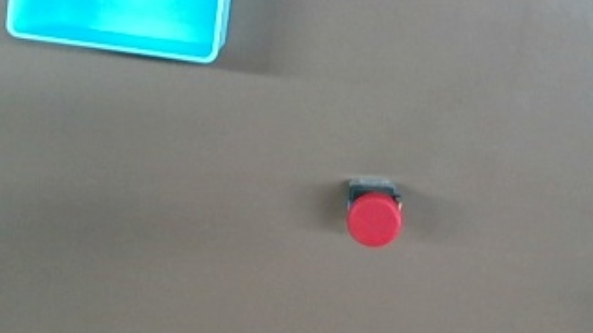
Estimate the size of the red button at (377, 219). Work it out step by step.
Physical size ≈ 3.9 cm
Endpoints: (346, 219), (401, 219)
Apparent size = 401 - 346 = 55 px
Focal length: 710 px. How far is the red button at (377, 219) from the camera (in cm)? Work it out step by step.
Distance from the camera = focal length * physical size / apparent size = 710 * 3.9 / 55 = 50.3 cm
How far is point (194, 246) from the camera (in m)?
0.57
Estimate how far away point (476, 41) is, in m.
0.56
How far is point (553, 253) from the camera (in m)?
0.58
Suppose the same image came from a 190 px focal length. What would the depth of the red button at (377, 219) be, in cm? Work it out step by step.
Distance from the camera = focal length * physical size / apparent size = 190 * 3.9 / 55 = 13.5 cm
